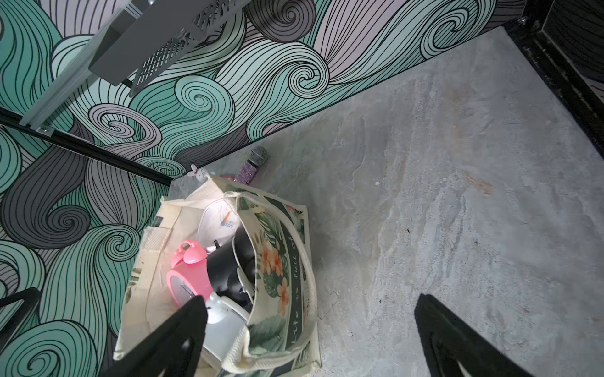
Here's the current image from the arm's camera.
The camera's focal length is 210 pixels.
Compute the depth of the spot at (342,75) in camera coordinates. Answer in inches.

It's 21.6 in away.

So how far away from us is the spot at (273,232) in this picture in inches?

About 11.9 in.

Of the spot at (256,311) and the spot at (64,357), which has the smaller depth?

Going with the spot at (256,311).

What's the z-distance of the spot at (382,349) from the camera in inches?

Depth: 13.8 in.

